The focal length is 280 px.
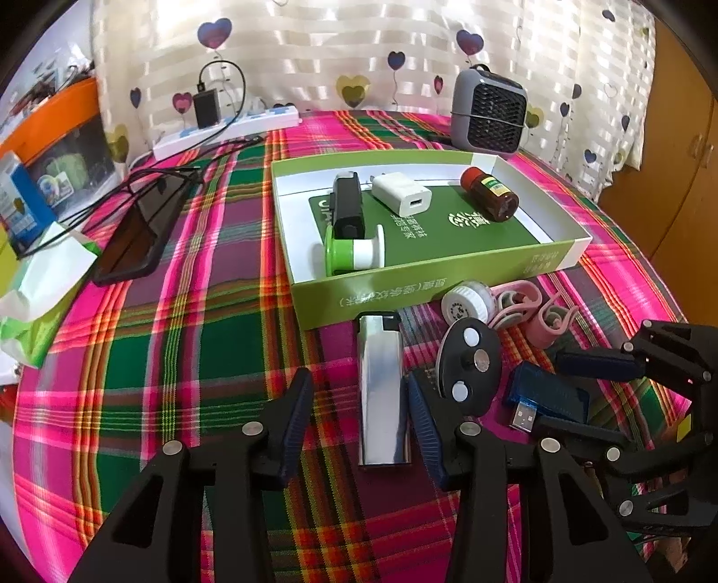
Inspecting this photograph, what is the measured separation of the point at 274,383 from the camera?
125 millimetres

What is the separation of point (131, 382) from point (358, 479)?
13.3 centimetres

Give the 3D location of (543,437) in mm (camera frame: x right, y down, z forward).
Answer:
(90, 64, 101)

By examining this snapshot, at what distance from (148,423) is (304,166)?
0.22 metres

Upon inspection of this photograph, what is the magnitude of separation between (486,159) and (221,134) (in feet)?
1.26

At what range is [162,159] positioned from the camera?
1.050ft

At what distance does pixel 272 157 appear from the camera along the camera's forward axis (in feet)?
0.92

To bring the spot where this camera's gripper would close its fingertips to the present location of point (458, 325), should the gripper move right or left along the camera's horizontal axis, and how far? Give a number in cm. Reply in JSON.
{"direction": "right", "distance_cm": 4.6}

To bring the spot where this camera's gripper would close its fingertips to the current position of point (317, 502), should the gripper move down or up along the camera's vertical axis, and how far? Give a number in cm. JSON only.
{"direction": "down", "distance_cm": 4.6}

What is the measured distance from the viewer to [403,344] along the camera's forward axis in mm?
131

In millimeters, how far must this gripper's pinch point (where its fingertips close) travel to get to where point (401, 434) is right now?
37

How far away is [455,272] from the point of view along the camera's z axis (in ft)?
0.46

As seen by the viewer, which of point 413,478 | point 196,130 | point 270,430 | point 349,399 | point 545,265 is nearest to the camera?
point 270,430

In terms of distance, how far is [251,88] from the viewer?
14.48 inches

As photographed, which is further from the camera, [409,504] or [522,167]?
[522,167]

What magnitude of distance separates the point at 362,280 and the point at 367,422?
2.45 inches

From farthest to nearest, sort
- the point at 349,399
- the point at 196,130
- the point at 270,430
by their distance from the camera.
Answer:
the point at 196,130 → the point at 349,399 → the point at 270,430

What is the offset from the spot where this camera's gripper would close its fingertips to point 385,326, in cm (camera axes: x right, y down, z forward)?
(1.3, -2.4, 0.4)

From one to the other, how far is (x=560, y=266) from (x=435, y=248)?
0.11 meters

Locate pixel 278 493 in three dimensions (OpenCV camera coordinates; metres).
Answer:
(-0.033, 0.079, 0.093)

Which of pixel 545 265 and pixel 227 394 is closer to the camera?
pixel 227 394

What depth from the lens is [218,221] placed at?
203mm

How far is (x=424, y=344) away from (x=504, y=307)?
0.181 ft

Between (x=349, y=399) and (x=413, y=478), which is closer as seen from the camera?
(x=413, y=478)

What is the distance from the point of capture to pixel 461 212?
0.22 metres

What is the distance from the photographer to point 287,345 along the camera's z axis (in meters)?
0.14

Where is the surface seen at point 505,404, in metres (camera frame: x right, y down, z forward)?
(0.074, 0.050, 0.119)
